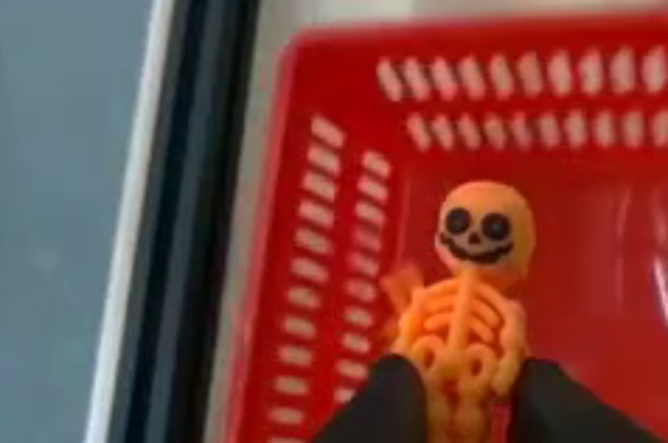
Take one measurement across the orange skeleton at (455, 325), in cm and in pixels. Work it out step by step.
Real size ~ 1.5 cm
Opposite edges: (399, 321), (522, 331)
Size in the image = sqrt((522 - 399)**2 + (331 - 321)**2) = 123 px
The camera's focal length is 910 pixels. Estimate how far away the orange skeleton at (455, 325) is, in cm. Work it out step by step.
Distance = focal length * real size / size in the image = 910 * 1.5 / 123 = 11.1 cm
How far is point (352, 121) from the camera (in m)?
0.23
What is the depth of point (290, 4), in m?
0.29
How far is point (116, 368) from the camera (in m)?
0.26
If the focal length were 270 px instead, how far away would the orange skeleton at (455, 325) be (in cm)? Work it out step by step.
Distance = focal length * real size / size in the image = 270 * 1.5 / 123 = 3.3 cm
